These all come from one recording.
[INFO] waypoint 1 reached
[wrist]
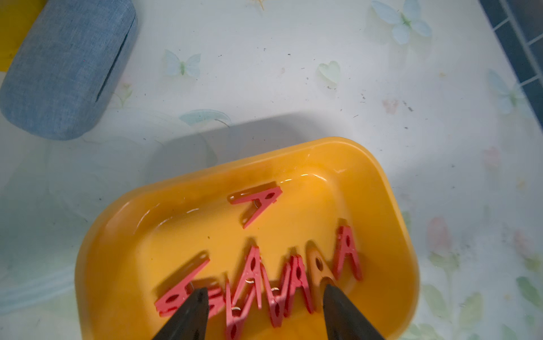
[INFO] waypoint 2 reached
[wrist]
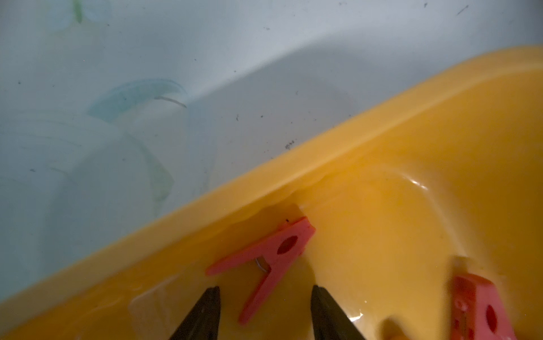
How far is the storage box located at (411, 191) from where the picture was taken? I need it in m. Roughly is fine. Approximately 0.10 m.
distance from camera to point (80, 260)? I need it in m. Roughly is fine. 0.10 m from the camera.
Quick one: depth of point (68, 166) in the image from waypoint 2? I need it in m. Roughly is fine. I'd estimate 0.10 m.
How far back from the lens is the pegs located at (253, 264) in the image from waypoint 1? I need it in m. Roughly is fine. It's about 0.19 m away.
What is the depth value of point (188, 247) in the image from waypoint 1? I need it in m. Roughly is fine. It's roughly 0.19 m from the lens.
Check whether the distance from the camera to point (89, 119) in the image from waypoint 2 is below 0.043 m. No.
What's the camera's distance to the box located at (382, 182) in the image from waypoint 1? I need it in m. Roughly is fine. Approximately 0.17 m.
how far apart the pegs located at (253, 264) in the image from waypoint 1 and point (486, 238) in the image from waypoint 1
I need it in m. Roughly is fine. It's about 0.35 m.
